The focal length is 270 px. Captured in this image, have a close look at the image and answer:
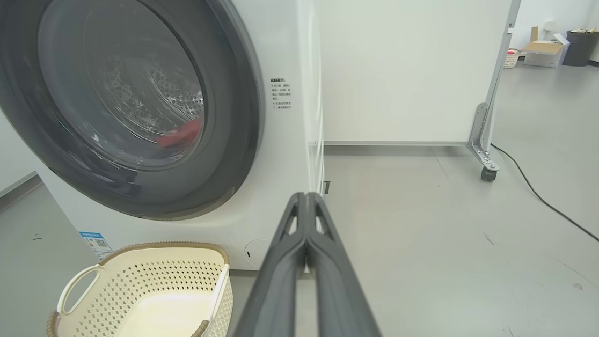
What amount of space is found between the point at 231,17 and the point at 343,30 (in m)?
0.626

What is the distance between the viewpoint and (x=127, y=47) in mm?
431

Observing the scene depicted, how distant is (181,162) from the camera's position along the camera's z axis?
0.461 meters

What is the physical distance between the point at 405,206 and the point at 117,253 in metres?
0.765

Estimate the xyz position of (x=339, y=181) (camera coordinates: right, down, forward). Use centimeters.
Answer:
(14.4, 4.8, 95.2)

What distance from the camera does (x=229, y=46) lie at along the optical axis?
0.339 meters

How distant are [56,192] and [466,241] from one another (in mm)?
965

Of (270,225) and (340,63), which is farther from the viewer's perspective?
(340,63)

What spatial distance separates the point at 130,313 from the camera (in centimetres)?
52.2

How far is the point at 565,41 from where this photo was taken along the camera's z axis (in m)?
2.187

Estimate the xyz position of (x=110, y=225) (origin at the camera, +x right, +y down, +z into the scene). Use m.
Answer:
(-0.422, 0.126, 0.557)

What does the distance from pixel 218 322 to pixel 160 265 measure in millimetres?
218

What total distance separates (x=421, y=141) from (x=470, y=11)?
16.40 inches

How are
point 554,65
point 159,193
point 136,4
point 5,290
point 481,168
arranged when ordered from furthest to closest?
point 554,65 → point 481,168 → point 5,290 → point 159,193 → point 136,4

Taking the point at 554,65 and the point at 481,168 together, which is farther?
the point at 554,65

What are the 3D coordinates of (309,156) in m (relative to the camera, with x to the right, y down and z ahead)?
(0.016, -0.020, 0.440)

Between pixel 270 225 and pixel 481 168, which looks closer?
pixel 270 225

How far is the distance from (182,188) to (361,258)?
44.4 centimetres

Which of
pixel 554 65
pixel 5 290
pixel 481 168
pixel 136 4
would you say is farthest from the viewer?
pixel 554 65

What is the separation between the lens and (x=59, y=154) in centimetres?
46.2

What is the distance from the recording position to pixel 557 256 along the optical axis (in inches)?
22.99

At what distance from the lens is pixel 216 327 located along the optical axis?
40.5 centimetres

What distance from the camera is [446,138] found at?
993mm
